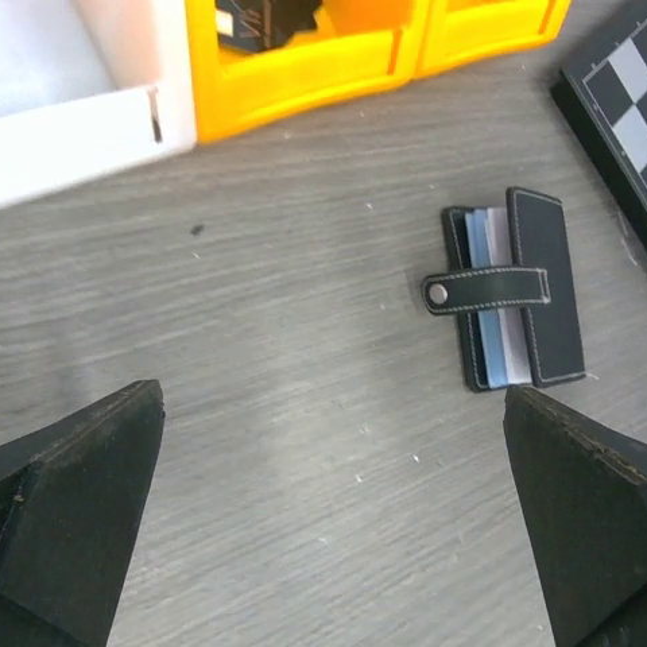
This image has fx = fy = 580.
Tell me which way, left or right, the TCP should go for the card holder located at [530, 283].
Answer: It's right for the card holder located at [530, 283].
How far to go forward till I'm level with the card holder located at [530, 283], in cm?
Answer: Close to 12.3 cm.
